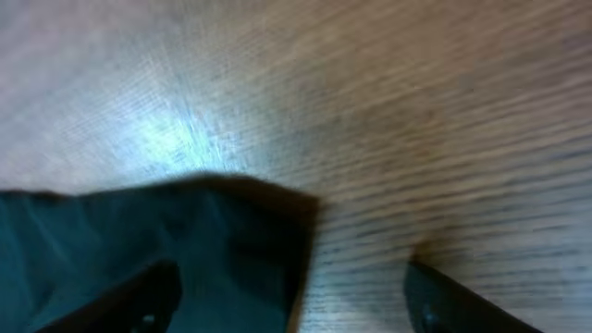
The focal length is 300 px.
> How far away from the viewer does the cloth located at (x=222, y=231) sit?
That's 120mm.
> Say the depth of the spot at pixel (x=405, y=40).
That's 88mm.
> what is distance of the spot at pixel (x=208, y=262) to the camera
Approximately 127mm.
